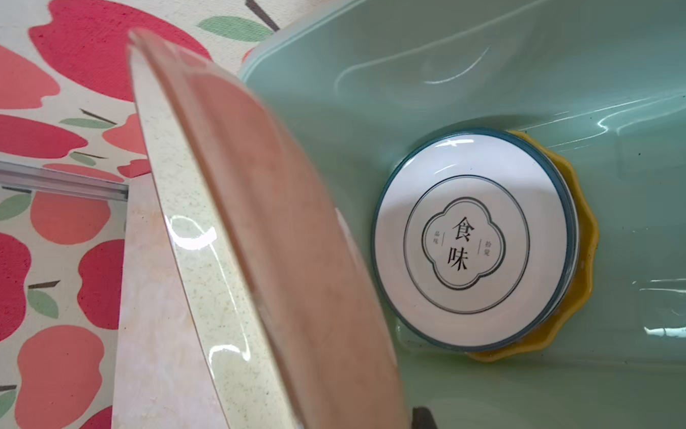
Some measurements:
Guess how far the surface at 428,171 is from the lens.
0.315 m or so.
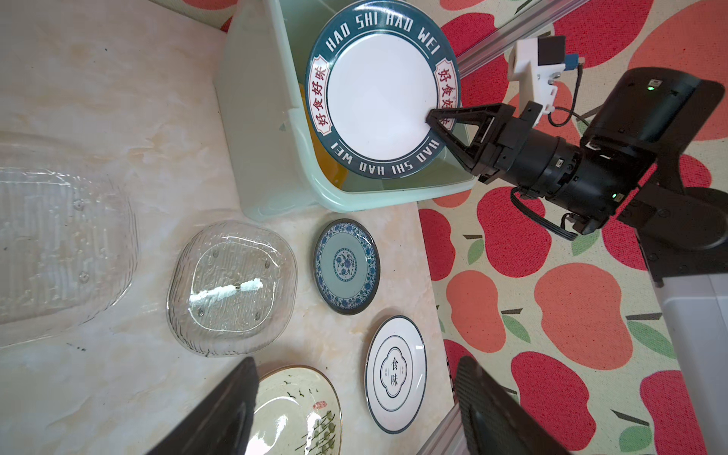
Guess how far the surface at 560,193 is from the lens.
0.259 m or so.
